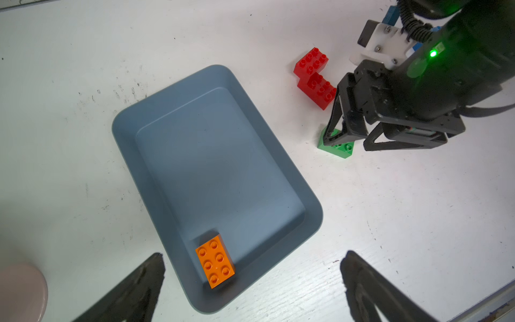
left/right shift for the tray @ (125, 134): Left: 18.7 cm.
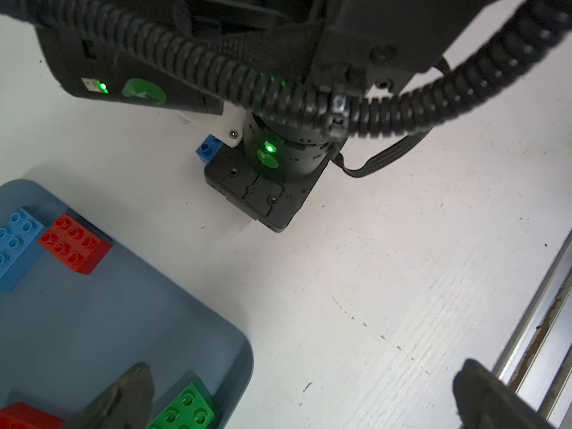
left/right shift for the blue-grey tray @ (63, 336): Left: 21.7 cm.
